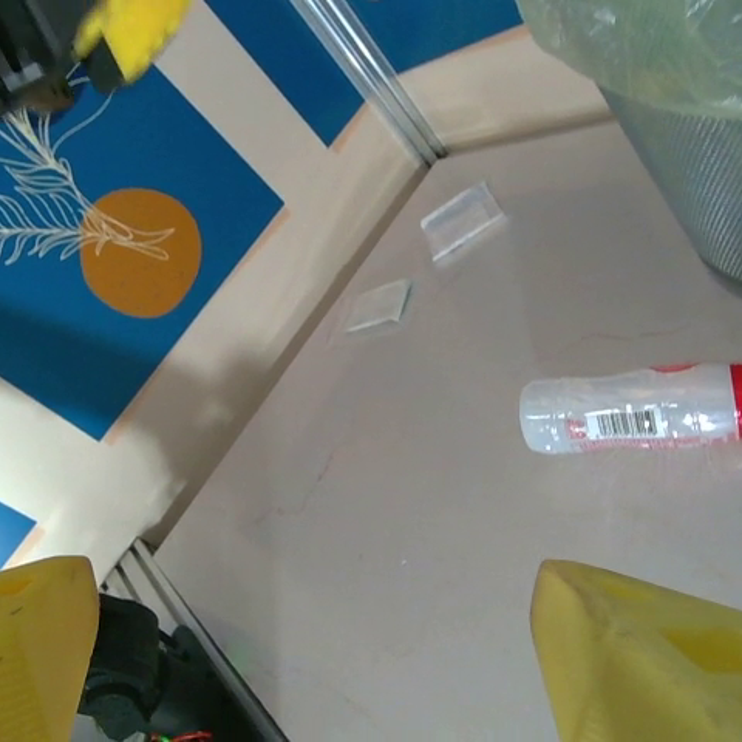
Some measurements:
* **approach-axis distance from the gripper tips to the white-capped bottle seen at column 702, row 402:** 25.1 cm
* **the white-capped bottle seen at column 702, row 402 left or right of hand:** right
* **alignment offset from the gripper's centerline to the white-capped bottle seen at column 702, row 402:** 23.6 cm to the right; 10.9 cm down
